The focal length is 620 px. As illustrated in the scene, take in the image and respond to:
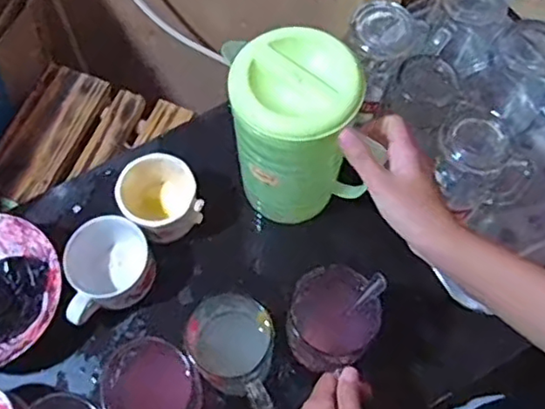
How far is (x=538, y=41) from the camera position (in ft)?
2.180

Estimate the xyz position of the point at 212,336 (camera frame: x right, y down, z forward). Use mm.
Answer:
(-54, 118, 554)

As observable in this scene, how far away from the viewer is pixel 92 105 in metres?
0.861

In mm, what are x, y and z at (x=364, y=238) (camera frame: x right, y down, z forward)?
(98, 36, 674)

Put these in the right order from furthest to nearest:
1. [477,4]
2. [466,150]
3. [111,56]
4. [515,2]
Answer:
[111,56] > [515,2] > [477,4] > [466,150]

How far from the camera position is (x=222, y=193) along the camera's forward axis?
2.256ft

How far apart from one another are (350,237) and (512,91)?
0.834 ft

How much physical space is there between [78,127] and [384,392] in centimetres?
53.4

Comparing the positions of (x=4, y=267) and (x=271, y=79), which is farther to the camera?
(x=4, y=267)

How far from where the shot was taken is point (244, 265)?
2.194 ft

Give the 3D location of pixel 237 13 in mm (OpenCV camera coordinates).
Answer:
(-53, -287, 926)

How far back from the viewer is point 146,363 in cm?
51.4

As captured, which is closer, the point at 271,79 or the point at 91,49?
the point at 271,79

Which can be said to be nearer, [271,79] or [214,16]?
[271,79]

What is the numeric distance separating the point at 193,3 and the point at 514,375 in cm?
66.1

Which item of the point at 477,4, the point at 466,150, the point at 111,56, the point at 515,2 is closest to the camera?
the point at 466,150

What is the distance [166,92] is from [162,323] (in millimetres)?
575

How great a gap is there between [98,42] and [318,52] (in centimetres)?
62.5

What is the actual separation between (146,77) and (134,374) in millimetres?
683

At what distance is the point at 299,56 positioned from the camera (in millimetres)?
515

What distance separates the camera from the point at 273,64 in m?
0.508

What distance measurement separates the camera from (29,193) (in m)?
0.808

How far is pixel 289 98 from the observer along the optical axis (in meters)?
0.500
